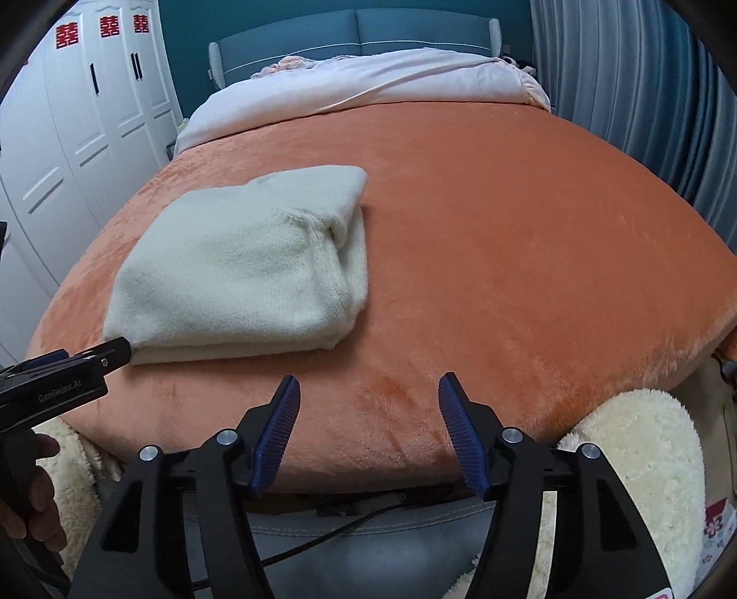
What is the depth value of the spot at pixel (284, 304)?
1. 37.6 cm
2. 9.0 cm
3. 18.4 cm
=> 3.
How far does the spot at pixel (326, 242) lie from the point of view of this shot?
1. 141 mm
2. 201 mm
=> 2.
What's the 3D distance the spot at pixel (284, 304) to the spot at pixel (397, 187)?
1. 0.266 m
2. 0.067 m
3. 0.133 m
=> 1.
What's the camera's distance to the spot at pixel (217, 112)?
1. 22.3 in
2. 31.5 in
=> 2.
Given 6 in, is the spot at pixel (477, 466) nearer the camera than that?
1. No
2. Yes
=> 2.
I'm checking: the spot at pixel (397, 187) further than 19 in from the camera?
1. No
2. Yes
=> 1.
